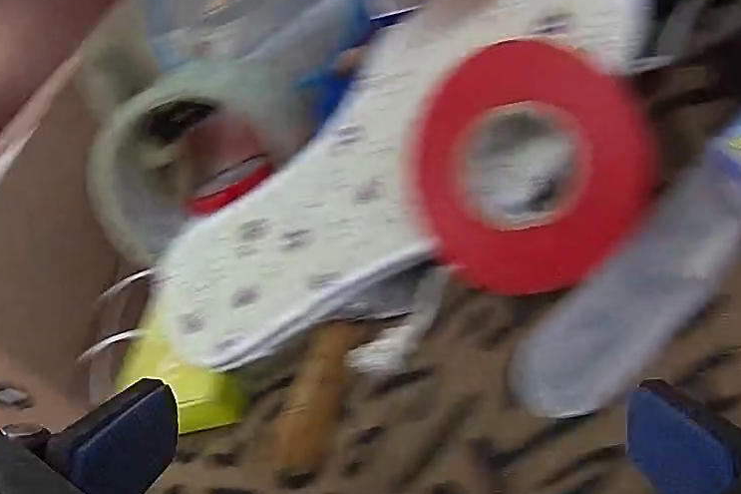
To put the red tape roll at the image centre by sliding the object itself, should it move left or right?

left

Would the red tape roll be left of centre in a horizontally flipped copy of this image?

yes

